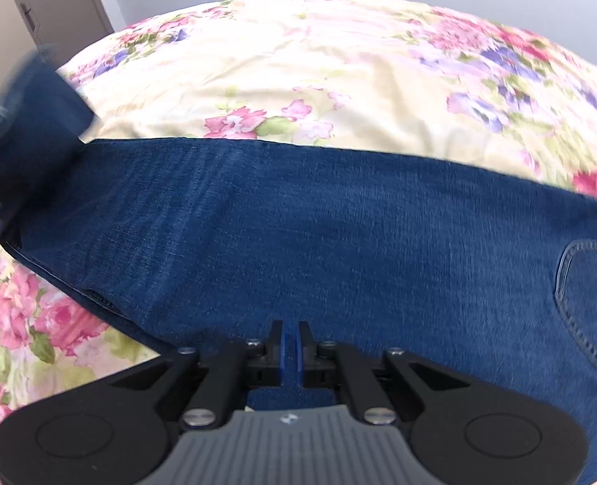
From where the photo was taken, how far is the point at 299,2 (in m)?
0.57

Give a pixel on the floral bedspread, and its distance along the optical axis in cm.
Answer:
(294, 62), 38.1 cm

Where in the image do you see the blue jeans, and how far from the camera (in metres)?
(335, 234), 0.223 metres

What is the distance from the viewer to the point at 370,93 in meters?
0.32

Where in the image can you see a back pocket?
[593, 303]

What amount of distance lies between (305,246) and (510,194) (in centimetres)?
18.6

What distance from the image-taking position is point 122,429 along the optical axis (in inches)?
1.79

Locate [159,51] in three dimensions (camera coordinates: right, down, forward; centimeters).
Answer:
(-27.9, -39.4, 49.4)

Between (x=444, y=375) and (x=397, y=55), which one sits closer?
(x=444, y=375)

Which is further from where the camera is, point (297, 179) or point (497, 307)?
point (297, 179)

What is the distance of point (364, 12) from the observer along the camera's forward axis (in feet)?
1.62

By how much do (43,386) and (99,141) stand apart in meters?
0.32

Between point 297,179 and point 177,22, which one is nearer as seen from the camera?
point 297,179

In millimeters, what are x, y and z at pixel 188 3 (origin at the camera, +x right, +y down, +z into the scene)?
(-820, -1842, 1709)

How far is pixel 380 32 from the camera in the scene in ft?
1.40

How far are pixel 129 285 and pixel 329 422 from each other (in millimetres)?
221

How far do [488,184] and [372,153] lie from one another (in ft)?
0.35

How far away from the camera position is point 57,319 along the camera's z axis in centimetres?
21.2

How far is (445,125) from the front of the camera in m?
0.27

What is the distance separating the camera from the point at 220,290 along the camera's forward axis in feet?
0.69
